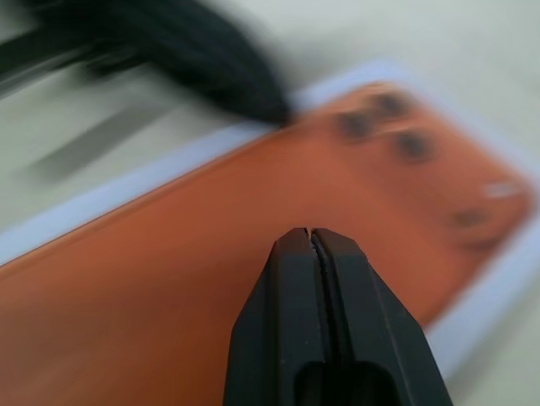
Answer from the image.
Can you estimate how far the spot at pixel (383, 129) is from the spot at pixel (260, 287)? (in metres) Approx. 0.102 metres.
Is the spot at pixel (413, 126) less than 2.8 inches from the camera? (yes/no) No.
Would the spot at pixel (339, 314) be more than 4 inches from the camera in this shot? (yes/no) No.
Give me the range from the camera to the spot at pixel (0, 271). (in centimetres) Approx. 10.2 centimetres.
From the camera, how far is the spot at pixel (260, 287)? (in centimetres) Approx. 7.2 centimetres.
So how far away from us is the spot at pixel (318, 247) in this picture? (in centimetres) Approx. 8.2 centimetres.
